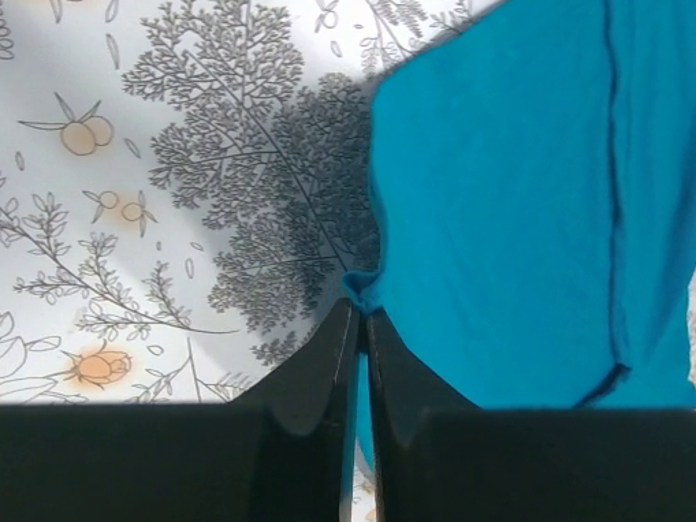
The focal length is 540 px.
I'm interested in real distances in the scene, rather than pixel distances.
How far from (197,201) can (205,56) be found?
2.03 inches

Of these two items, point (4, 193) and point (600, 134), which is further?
point (600, 134)

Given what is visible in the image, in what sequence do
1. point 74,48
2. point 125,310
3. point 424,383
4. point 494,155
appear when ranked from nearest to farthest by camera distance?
1. point 424,383
2. point 74,48
3. point 125,310
4. point 494,155

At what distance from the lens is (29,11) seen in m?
0.145

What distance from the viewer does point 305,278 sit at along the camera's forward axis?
0.243 m

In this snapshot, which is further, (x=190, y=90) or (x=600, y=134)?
(x=600, y=134)

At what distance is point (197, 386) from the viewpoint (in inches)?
9.51

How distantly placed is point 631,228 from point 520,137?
14.9 cm

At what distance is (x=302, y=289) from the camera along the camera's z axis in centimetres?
24.5

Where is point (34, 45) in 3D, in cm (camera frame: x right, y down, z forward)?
(-8.7, -6.0, 14.9)

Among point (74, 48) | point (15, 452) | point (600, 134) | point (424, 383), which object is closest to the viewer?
point (15, 452)

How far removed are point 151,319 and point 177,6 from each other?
0.378 ft

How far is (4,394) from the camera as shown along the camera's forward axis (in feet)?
0.646

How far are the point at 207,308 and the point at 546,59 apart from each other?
19.1cm

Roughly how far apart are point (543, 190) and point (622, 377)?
0.270 m

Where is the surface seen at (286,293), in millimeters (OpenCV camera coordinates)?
(-27, 14, 241)

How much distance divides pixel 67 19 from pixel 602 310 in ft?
1.284

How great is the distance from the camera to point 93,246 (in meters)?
0.187

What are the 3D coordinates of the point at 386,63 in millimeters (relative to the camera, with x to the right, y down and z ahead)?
(15, -78, 208)

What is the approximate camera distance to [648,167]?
1.088 ft

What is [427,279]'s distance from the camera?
0.279 m

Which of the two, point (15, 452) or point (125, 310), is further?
point (125, 310)

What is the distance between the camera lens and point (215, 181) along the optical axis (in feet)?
0.647
